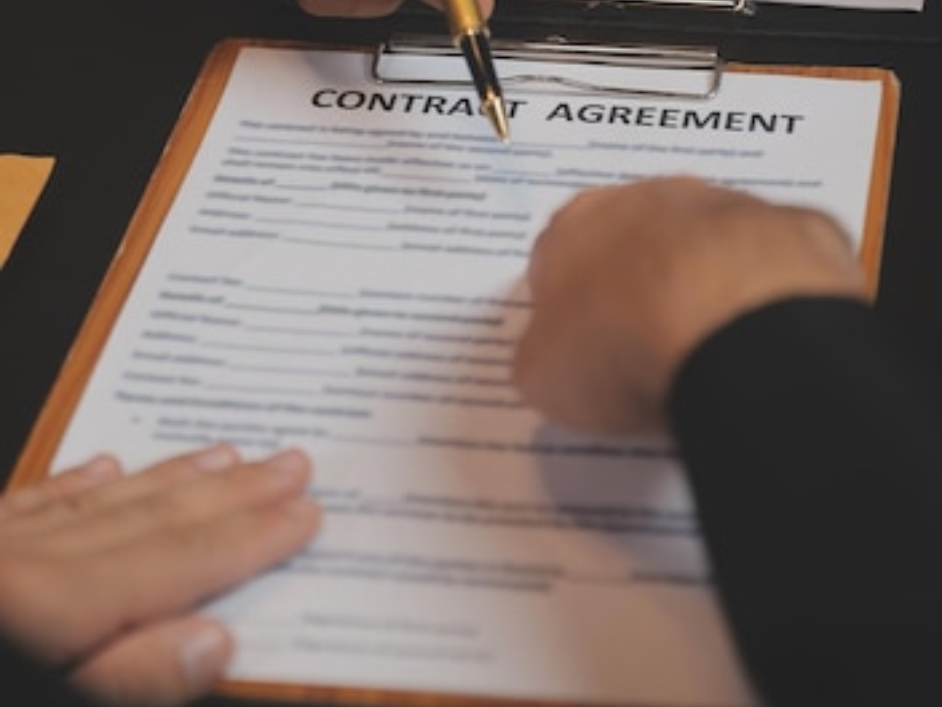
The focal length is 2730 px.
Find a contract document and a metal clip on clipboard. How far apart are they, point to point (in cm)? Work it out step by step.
Contract document: at (410, 365), depth: about 75.7 cm
Metal clip on clipboard: at (555, 68), depth: about 85.5 cm
Difference in the image plane: about 9.3 cm
Depth difference = 85.5 - 75.7 = 9.8 cm
Distance = sqrt(difference in the image plane^2 + depth difference^2) = sqrt(9.3^2 + 9.8^2) = 13.5 cm
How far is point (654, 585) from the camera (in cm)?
69.8
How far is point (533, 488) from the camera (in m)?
0.724
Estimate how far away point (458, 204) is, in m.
0.805
